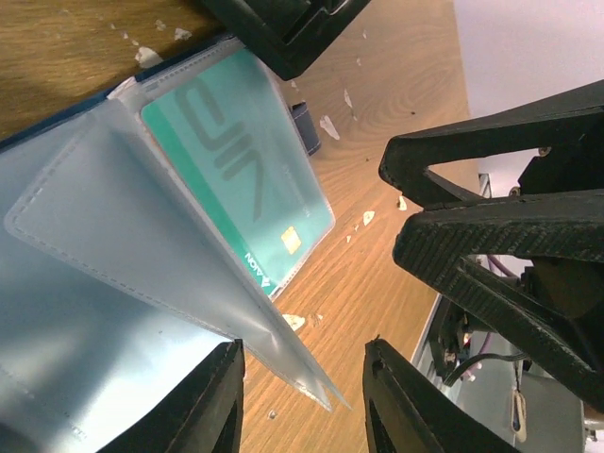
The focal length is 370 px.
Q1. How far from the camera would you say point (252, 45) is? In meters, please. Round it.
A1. Point (252, 45) sits about 0.13 meters away.

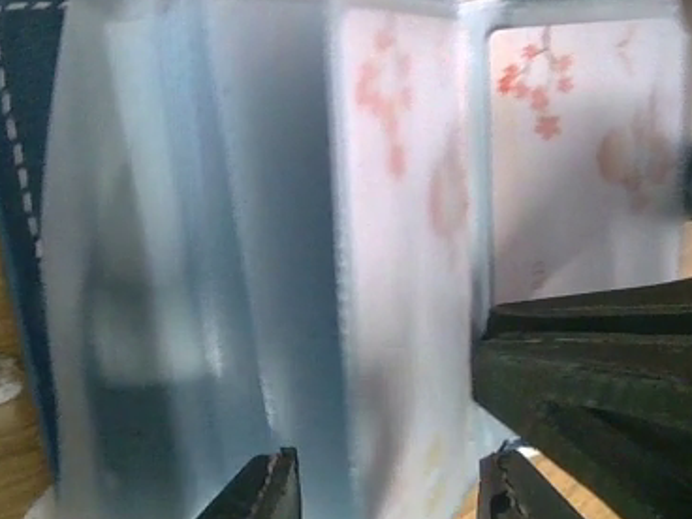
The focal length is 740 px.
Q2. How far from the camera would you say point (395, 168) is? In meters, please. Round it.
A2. Point (395, 168) sits about 0.10 meters away.

